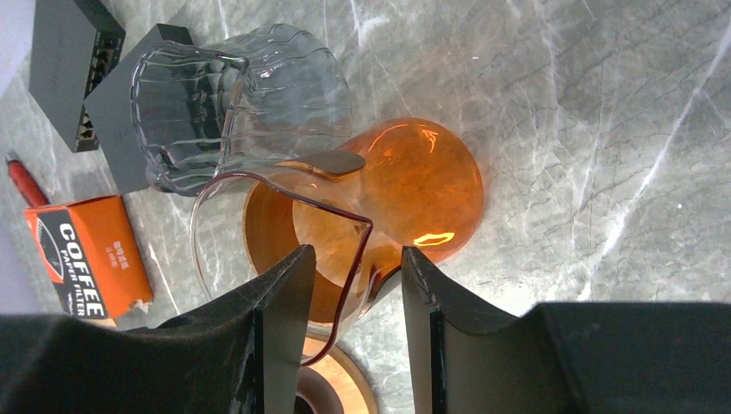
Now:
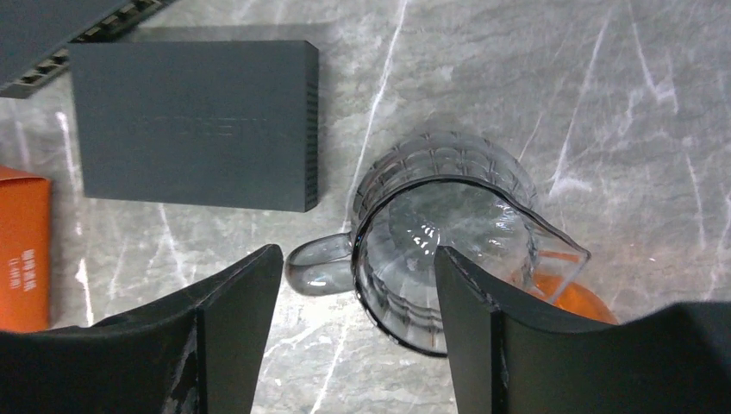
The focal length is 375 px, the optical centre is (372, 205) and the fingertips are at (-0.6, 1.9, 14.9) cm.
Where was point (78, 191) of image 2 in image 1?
[132, 197]
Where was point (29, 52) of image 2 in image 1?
[74, 117]
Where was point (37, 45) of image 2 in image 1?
[75, 110]
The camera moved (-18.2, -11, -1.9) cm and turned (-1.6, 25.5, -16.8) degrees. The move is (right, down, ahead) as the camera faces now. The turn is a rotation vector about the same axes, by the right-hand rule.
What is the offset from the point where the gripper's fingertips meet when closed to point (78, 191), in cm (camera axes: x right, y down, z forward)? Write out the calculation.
In image 1: (132, 197)
Lens distortion: small
Without the rotation = (132, 197) rotated by (1.6, -25.5, 16.8) degrees = (-203, 35)
Disparity in x = -203 - 78 = -281 px
Pixels from centre = -203 - 372 = -575 px
Depth = (focal length * move right - pixels from centre * move ahead) / disparity = (375 * (-18.2) - (-575) * (-1.9)) / (-281) = (-6825 - 1092.5) / (-281) = -7917.5 / (-281) = 28.2 cm
Right of the camera ~ -22.4 cm
Down from the camera ~ -1.1 cm
From the fingertips = (right, down, depth) - fingertips = (-22.4, -1.1, 28.2) - (-0.6, 1.9, 14.9) = (-21.8, -3.0, 13.3) cm
Between the fingers? no
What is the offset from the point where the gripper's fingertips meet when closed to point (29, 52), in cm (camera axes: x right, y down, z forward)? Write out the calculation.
In image 1: (74, 117)
Lens distortion: small
Without the rotation = (74, 117) rotated by (1.6, -25.5, 16.8) degrees = (-309, -144)
Disparity in x = -309 - 29 = -338 px
Pixels from centre = -309 - 372 = -681 px
Depth = (focal length * move right - pixels from centre * move ahead) / disparity = (375 * (-18.2) - (-681) * (-1.9)) / (-338) = (-6825 - 1293.9) / (-338) = -8118.9 / (-338) = 24.0 cm
Right of the camera ~ -22.2 cm
Down from the camera ~ -9.9 cm
From the fingertips = (right, down, depth) - fingertips = (-22.2, -9.9, 24.0) - (-0.6, 1.9, 14.9) = (-21.6, -11.8, 9.1) cm
Between the fingers? no
